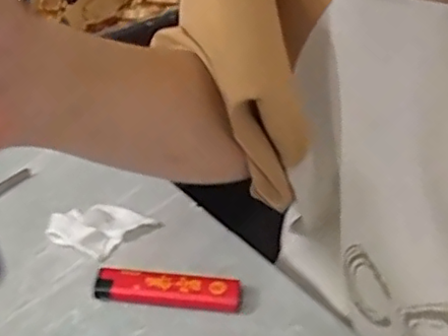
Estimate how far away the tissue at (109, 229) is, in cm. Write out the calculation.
Opposite edges: (45, 232), (160, 224)
True size ≈ 7.1 cm
Size in pixels = √((160 - 45)² + (232 - 224)²) = 115 px
Focal length ≈ 620 px
Distance = focal length · true size / size in pixels = 620 · 7.1 / 115 = 38.3 cm
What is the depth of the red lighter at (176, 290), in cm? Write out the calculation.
Opposite edges: (95, 282), (241, 296)
True size ≈ 8.0 cm
Size in pixels = √((241 - 95)² + (296 - 282)²) = 147 px
Distance = focal length · true size / size in pixels = 620 · 8.0 / 147 = 33.7 cm
